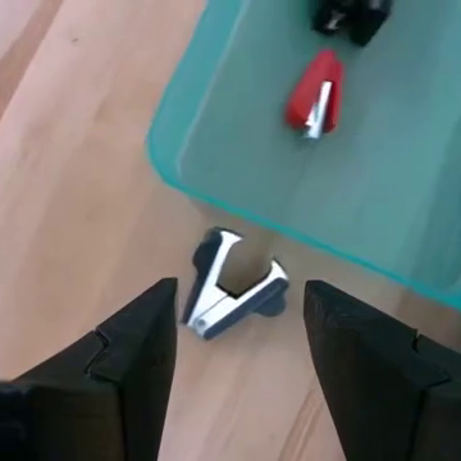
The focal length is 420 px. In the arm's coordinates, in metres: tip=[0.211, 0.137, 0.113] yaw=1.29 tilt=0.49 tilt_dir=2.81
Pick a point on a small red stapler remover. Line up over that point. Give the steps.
Small red stapler remover: at (313, 108)
Where the gripper would land: (221, 300)
Error right in the picture ≈ 0.048 m
Error up in the picture ≈ 0.098 m
Picture right, in the arm's axes = (cos(yaw), sin(yaw)) = (cos(1.29), sin(1.29)) = (0.277, 0.961)
Picture up, in the arm's axes = (-sin(yaw), cos(yaw)) = (-0.961, 0.277)
Move = error right × picture right + error up × picture up = 0.048 × (0.277, 0.961) + 0.098 × (-0.961, 0.277) = (-0.081, 0.073) m
Target = tip + move = (0.211, 0.137) + (-0.081, 0.073) = (0.130, 0.210) m
Length of the move = √((-0.081)² + 0.073²) = 0.109 m
Lined up before the move (within 0.02 m)? 0.109 ≥ 0.02, so no
